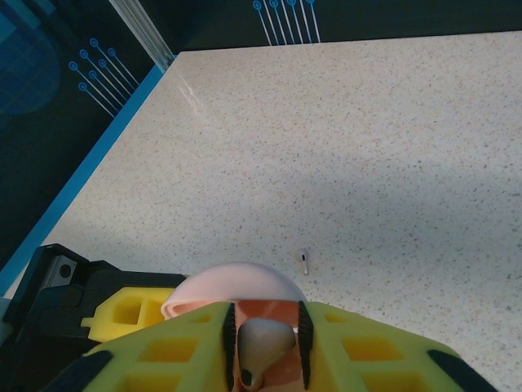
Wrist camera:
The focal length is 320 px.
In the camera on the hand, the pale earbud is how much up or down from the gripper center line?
Down by 0.001 m
